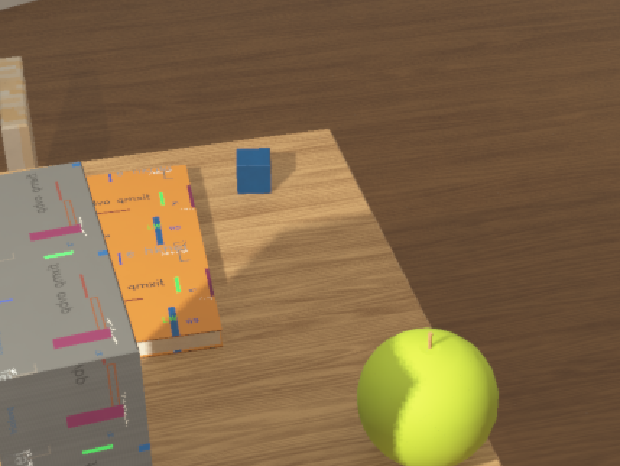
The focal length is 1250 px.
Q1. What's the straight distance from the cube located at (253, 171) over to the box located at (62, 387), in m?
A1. 0.477 m

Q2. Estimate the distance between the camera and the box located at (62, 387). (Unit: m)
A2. 0.504 m

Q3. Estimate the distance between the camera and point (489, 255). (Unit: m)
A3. 2.383 m

